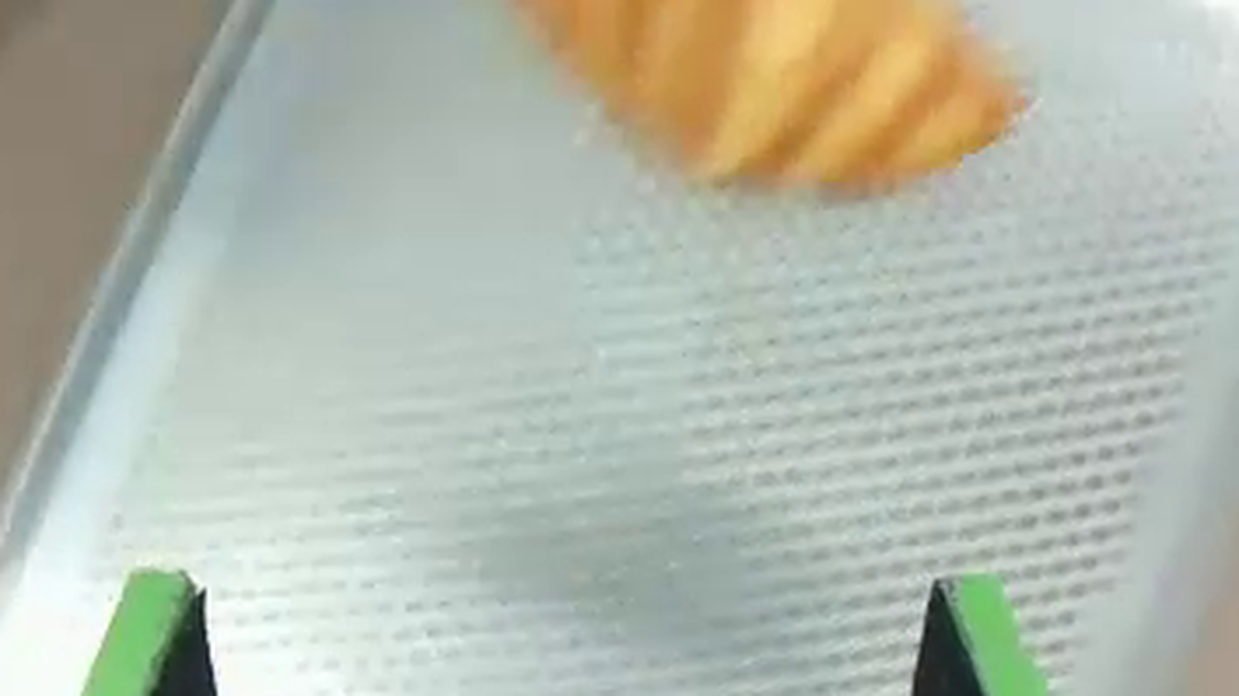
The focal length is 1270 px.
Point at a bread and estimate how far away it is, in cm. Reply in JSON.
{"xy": [729, 19], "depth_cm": 29.5}
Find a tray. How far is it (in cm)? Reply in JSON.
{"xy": [565, 470], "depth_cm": 32.9}
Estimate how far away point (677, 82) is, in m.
0.30
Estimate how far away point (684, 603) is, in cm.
32.2
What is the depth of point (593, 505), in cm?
32.7
